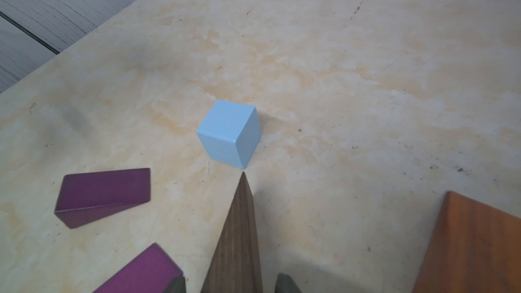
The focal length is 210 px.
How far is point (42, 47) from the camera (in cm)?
38.1
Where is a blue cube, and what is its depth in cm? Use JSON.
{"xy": [229, 133], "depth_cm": 12.4}
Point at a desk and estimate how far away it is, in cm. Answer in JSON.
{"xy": [358, 59], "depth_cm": 17.5}
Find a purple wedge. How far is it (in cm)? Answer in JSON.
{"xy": [119, 288], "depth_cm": 10.5}
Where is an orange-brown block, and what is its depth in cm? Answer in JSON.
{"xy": [475, 260], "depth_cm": 8.0}
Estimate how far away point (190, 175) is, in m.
0.153
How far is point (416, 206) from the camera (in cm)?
10.8
